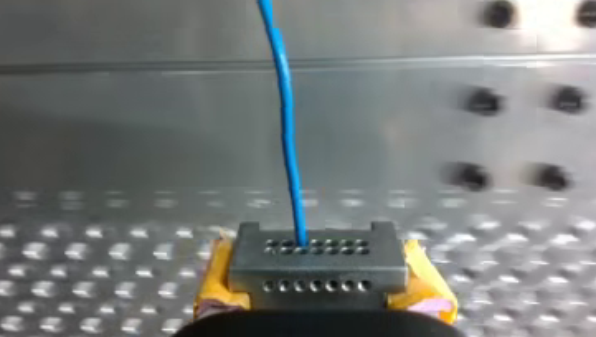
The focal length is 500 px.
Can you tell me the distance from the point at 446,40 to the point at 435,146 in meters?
0.039

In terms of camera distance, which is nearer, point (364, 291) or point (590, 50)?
point (364, 291)

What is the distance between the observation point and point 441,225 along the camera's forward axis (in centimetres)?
20.3

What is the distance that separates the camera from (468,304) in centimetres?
21.5

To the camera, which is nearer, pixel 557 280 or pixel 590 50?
pixel 590 50

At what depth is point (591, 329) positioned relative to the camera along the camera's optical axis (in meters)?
0.214

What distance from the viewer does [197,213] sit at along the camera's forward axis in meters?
0.211

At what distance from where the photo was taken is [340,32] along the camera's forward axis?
0.180 metres

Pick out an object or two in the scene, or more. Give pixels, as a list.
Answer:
- thin blue cable [286,124]

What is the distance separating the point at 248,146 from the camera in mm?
198

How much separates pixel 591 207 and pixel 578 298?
0.140 feet

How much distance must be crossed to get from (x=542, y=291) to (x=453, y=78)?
101mm

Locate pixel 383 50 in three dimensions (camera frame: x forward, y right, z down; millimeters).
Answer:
(181, 31, -43)

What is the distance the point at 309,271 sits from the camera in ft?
0.366

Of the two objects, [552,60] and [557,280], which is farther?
[557,280]

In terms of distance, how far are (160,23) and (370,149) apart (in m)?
0.091

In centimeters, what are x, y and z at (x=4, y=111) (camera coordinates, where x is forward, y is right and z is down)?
(20.3, -11.7, -2.3)

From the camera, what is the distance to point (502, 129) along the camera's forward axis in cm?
18.7
